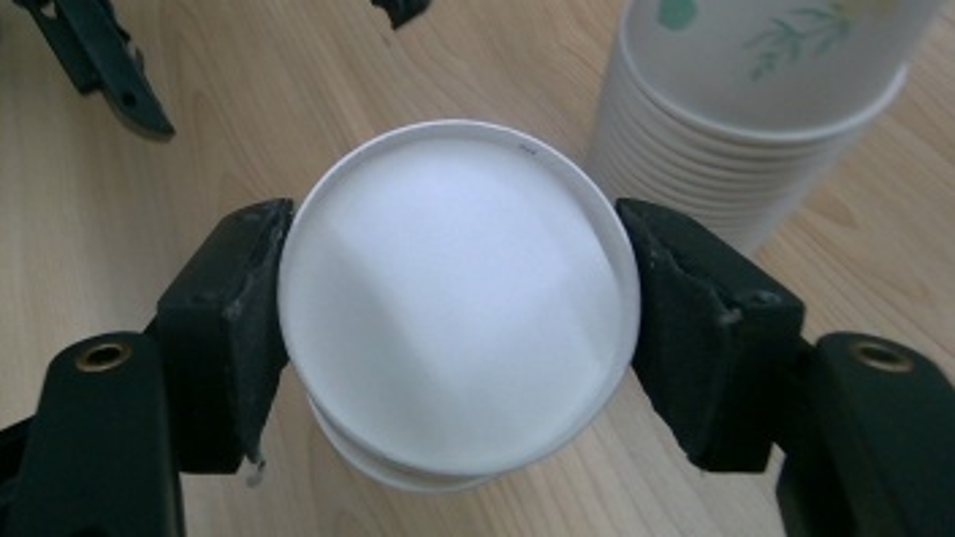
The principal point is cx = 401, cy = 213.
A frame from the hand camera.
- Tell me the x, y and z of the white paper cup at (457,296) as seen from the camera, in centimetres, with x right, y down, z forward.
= 0.8, 1.2, 8.6
